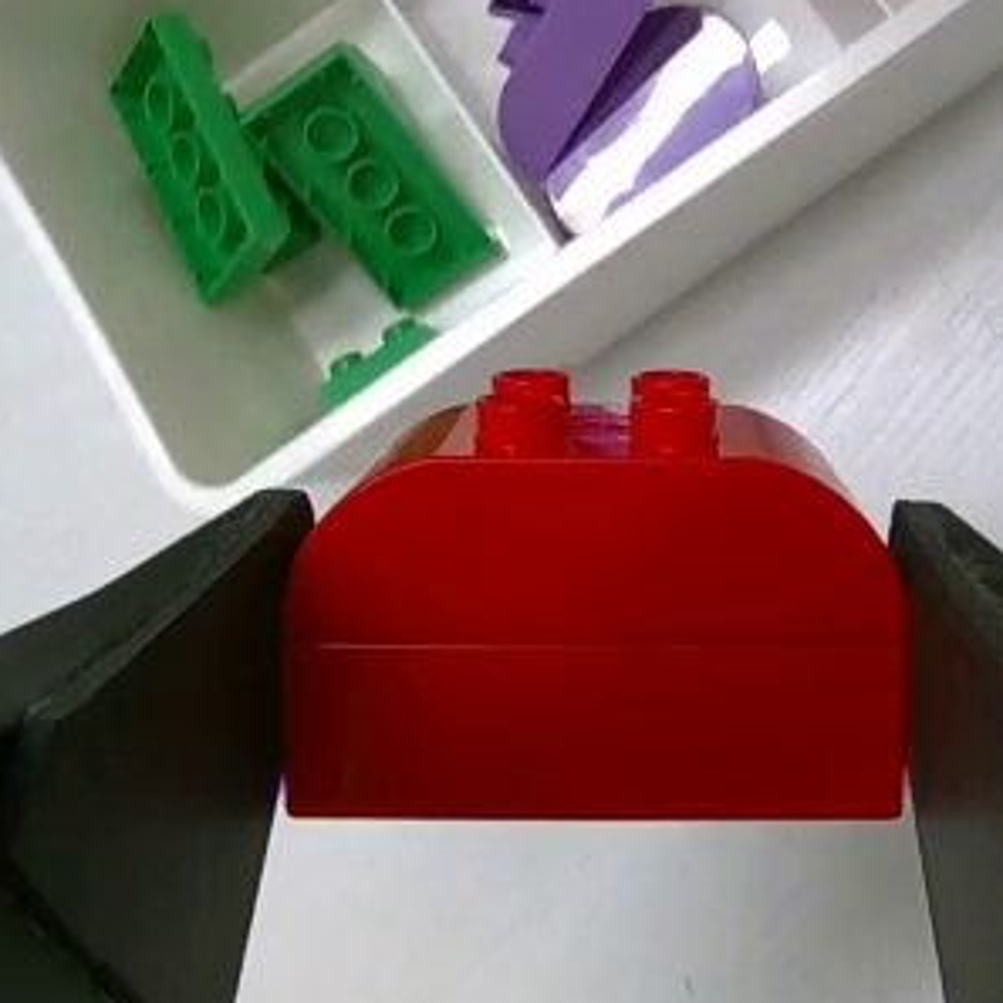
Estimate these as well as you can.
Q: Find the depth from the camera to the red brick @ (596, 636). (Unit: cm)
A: 13.3 centimeters
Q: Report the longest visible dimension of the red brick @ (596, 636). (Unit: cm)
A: 6.1 centimeters
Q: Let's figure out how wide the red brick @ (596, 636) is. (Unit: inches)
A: 1.5 inches
